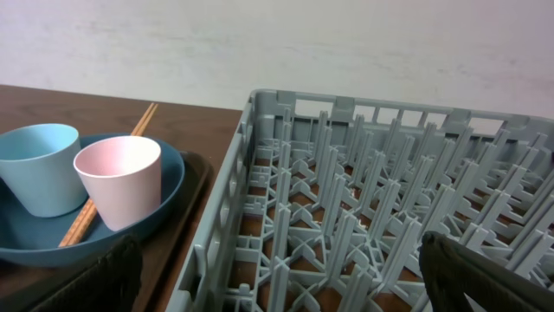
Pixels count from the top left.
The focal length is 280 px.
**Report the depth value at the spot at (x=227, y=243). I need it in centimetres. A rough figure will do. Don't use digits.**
Twenty-five centimetres

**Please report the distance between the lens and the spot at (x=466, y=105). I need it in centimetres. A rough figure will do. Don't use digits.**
Fifty-six centimetres

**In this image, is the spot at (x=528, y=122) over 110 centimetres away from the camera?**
No

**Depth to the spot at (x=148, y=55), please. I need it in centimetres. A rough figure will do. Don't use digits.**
Fifty-six centimetres

